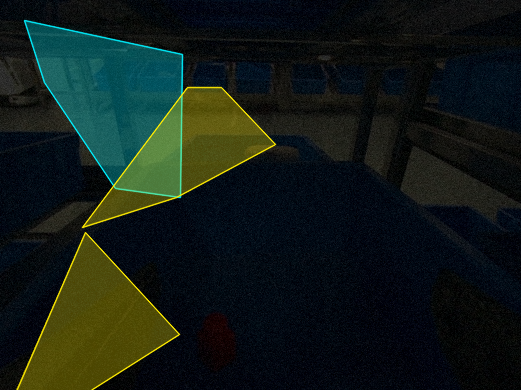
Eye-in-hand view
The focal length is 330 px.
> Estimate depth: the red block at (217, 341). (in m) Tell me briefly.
Roughly 0.341m.
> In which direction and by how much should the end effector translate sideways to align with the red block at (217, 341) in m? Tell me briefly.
Maybe 0.063m left.
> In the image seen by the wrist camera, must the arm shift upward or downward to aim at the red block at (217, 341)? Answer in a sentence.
That's a move down.
